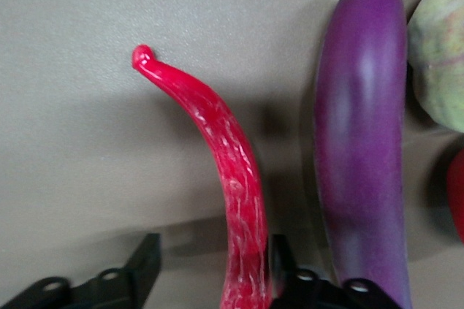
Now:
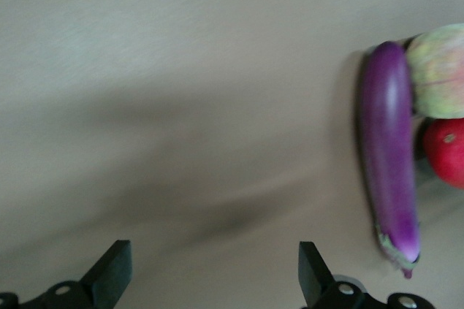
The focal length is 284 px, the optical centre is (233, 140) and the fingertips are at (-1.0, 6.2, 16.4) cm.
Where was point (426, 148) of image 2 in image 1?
[449, 191]
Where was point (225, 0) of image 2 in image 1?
out of view
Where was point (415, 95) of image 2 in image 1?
[424, 84]
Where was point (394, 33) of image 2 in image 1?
out of view
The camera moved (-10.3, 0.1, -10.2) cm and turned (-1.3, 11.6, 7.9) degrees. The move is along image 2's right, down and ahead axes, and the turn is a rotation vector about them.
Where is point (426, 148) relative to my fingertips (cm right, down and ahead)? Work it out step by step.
Match in image 1: (449, 191)
Lens distortion: small
With the camera's turn undone = (449, 191) rotated by (1.3, -11.6, -7.9) degrees = (373, 156)
Shift in x = 373 - 426 = -53 px
Pixels from centre = 373 - 233 = 140 px
Depth = (focal length × move right - pixels from centre × move ahead) / shift = (284 × (-10.3) - 140 × (-10.2)) / (-53) = (-2925.2 - (-1428)) / (-53) = -1497.2 / (-53) = 28.2 cm
Right of the camera ≈ 19.3 cm
Down from the camera ≈ 0.8 cm
From the fingertips = (right, down, depth) - fingertips = (19.3, 0.8, 28.2) - (-1.0, 6.2, 16.4) = (20.3, -5.4, 11.8) cm
Between the fingers? no
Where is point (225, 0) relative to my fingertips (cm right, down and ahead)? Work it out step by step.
Match in image 1: out of view, so can't triangulate
Depth by eye ≈ 20.1 cm
Right of the camera = (x - centre x) × depth / focal length = (225 - 233) × 20.1 / 284 = -0.6 cm
Down from the camera = (y - centre y) × depth / focal length = (0 - 140) × 20.1 / 284 = -9.9 cm
From the fingertips = (right, down, depth) - fingertips = (-0.6, -9.9, 20.1) - (-1.0, 6.2, 16.4) = (0.4, -16.1, 3.7) cm
Between the fingers? no
